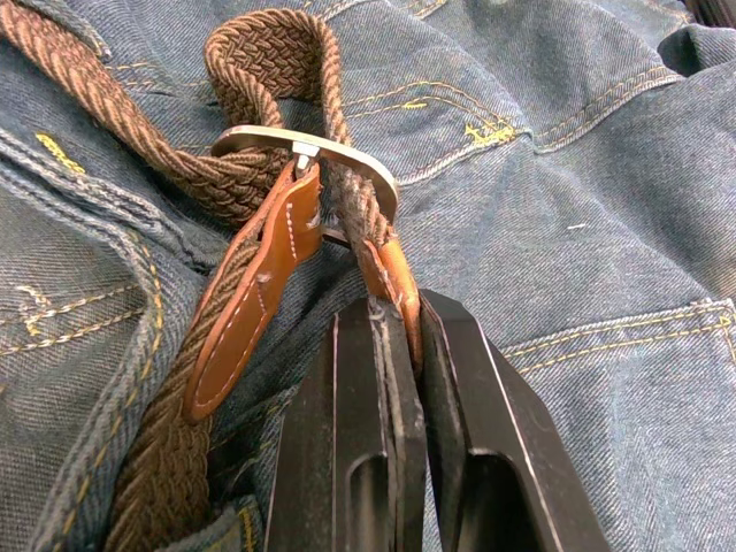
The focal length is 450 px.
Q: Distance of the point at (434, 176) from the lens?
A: 14.6 centimeters
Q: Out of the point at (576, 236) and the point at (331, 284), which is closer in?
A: The point at (331, 284)
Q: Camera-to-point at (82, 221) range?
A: 8.0 centimeters
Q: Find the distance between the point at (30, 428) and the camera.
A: 9.2 centimeters
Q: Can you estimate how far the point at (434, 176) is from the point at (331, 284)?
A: 5.3 centimeters
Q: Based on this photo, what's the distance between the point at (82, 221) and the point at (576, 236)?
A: 14.0 centimeters
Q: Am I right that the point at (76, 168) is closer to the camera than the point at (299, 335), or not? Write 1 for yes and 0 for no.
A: 1
